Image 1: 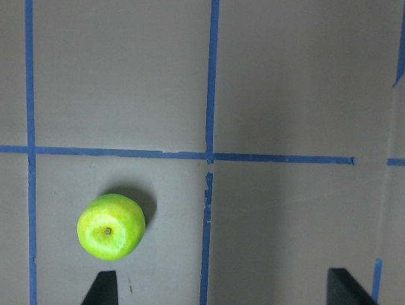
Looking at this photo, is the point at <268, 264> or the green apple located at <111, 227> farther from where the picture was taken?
The point at <268, 264>.

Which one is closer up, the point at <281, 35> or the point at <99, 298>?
The point at <99, 298>.

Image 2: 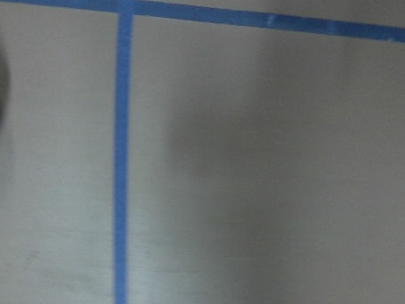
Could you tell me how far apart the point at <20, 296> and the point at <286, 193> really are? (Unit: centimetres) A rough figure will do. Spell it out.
Twenty-two centimetres.

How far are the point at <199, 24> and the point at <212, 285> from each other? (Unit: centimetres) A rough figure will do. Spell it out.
Nineteen centimetres.

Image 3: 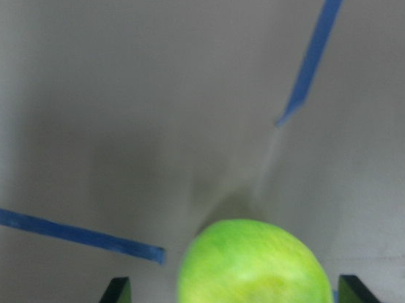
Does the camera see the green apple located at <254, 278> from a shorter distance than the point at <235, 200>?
Yes.

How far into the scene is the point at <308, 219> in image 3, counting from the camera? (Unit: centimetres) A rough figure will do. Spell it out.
Twenty-one centimetres.

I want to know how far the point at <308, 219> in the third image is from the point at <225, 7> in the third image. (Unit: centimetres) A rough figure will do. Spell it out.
Fourteen centimetres.

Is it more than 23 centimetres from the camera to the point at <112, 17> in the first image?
Yes.

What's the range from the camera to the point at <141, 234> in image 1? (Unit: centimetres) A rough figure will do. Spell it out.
Forty-three centimetres.

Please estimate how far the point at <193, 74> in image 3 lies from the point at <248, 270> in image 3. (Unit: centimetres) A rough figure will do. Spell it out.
Eleven centimetres.

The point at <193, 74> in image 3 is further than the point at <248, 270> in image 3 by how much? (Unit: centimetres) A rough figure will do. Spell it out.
Three centimetres.

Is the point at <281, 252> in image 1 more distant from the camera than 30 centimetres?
Yes.

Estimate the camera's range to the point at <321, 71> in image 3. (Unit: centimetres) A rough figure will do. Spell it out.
Twenty centimetres.

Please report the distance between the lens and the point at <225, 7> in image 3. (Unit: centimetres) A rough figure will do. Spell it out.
Eighteen centimetres.

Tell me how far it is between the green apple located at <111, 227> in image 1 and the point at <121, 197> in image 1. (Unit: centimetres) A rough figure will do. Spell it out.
Four centimetres.

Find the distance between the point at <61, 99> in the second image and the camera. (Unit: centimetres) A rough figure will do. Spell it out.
Thirty centimetres.

